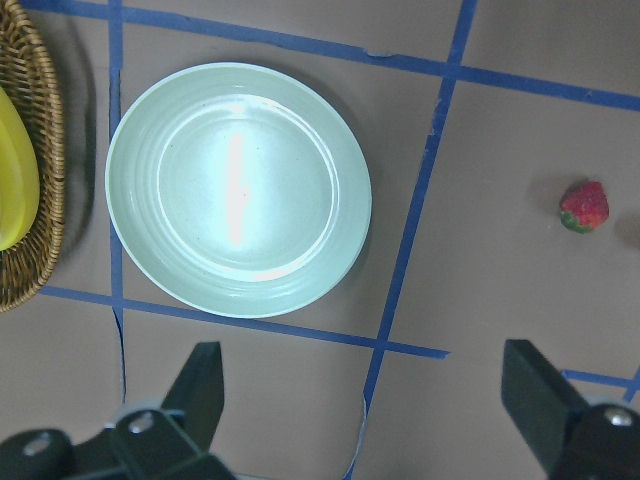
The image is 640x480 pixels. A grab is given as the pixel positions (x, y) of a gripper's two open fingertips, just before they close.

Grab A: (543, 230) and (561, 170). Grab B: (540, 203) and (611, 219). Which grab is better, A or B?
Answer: B

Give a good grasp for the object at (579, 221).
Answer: [[570, 233], [591, 174]]

